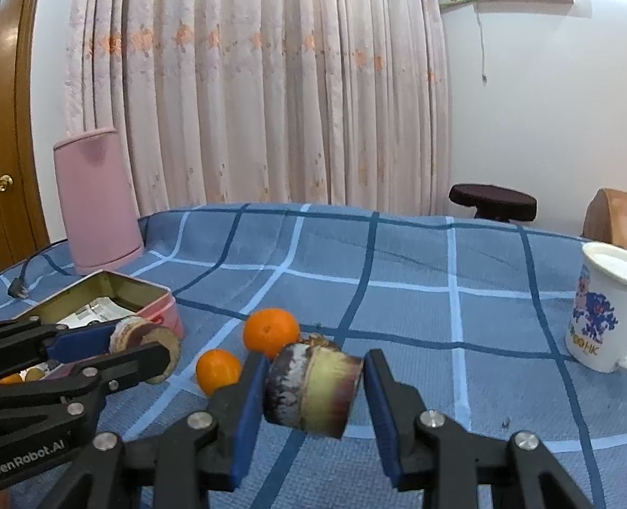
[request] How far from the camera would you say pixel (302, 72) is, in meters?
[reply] Roughly 1.315 m.
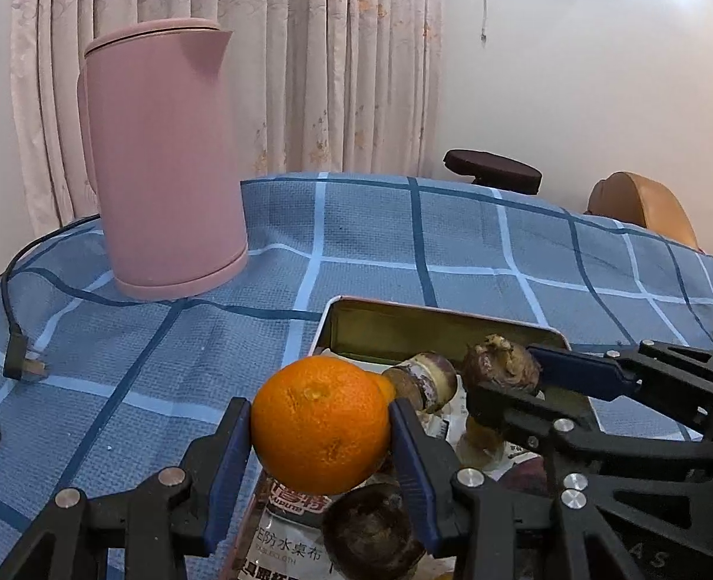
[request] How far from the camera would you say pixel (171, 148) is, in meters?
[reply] Roughly 0.227 m.
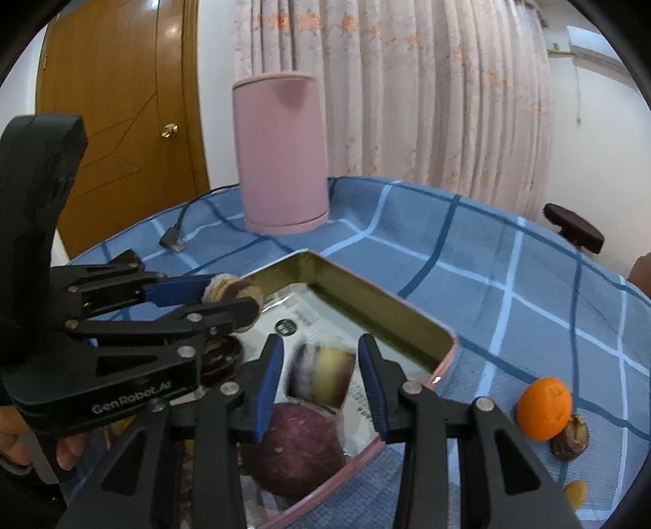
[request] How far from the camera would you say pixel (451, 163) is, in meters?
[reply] Roughly 1.074 m.
